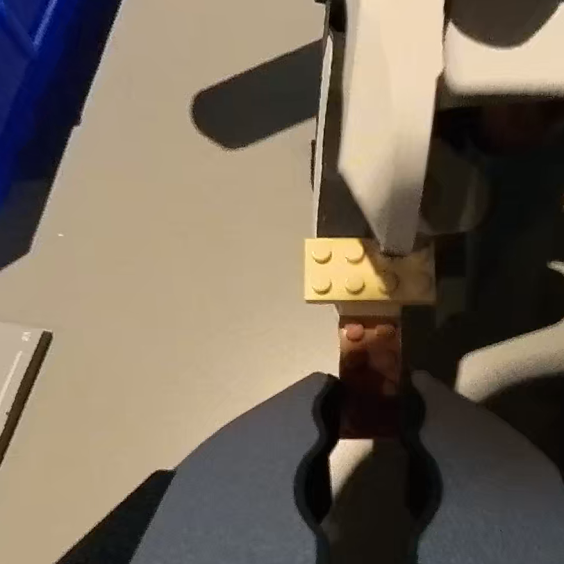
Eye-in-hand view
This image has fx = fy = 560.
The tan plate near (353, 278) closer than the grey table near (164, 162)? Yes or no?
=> yes
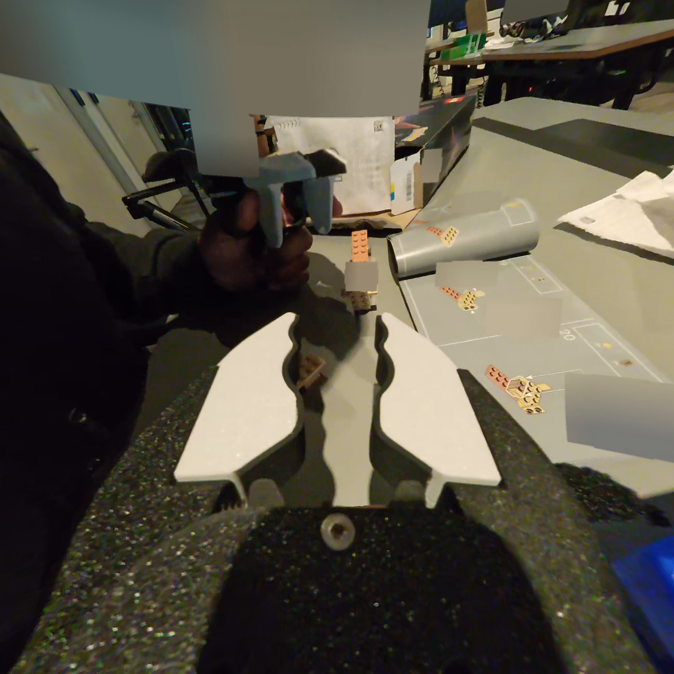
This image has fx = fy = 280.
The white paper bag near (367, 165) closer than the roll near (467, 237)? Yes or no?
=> no
